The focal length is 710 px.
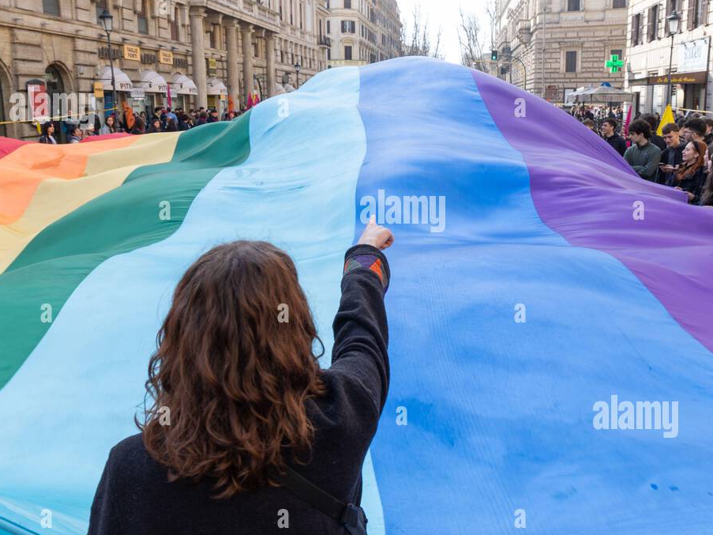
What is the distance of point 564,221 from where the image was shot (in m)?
4.57

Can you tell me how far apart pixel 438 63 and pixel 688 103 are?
70.3 ft

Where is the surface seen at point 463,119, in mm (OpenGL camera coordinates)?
(953, 1317, -6222)

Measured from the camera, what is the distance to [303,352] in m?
1.38

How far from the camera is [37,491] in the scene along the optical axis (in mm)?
2550

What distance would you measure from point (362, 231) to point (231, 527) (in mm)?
3044

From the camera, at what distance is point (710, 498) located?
2.33 m

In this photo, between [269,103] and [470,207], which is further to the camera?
[269,103]

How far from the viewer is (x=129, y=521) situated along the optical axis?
4.40 ft

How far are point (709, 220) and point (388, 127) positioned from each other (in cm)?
253

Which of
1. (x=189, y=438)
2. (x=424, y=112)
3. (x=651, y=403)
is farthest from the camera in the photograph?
(x=424, y=112)

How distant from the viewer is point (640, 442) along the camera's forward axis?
259cm

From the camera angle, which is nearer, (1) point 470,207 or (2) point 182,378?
(2) point 182,378

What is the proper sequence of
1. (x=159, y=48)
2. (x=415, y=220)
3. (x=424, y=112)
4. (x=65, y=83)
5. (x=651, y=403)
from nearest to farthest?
(x=651, y=403) < (x=415, y=220) < (x=424, y=112) < (x=65, y=83) < (x=159, y=48)

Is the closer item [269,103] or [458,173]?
[458,173]

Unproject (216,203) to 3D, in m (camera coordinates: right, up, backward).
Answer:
(-0.96, 0.44, -4.92)

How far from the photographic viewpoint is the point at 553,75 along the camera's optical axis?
1872 inches

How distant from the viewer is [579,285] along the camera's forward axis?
138 inches

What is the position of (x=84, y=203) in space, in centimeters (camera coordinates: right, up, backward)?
(-216, 51, -578)

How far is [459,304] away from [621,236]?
1.62 m

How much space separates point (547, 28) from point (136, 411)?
162 ft

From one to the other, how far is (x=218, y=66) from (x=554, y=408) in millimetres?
34704

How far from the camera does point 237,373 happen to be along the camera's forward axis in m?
1.30
